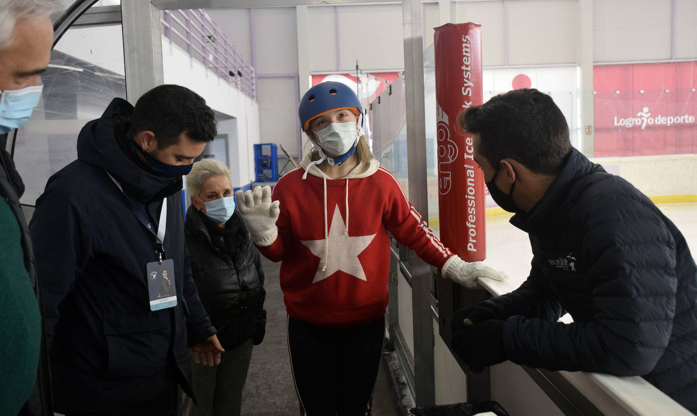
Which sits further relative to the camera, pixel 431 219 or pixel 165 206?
pixel 431 219

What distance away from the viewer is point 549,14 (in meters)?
1.83

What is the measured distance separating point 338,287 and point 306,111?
0.68 m

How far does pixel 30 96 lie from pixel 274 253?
0.97 meters

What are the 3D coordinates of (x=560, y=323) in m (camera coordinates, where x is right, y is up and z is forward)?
(0.44, -0.24, 0.91)

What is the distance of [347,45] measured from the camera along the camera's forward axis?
12.2 metres

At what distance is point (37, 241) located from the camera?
3.64 feet

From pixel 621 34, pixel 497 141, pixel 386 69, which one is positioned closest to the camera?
pixel 497 141

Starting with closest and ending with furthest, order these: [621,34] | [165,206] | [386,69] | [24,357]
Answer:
[24,357] < [165,206] < [621,34] < [386,69]

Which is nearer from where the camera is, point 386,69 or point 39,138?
point 39,138

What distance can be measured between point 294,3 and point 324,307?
136 centimetres

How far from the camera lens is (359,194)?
170 cm

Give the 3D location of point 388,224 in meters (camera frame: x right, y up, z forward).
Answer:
(0.16, -0.07, 1.78)

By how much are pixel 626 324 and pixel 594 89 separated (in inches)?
97.3

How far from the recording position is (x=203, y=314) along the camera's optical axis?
5.42 feet

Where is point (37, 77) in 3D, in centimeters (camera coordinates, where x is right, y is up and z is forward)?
(-59, 25, 84)

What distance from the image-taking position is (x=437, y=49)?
5.69ft

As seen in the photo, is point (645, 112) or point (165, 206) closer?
point (165, 206)

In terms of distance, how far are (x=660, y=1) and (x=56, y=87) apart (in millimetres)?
2881

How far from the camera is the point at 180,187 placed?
1.39m

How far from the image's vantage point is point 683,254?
0.85 meters

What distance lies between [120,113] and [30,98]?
500 millimetres

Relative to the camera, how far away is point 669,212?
14.7 feet
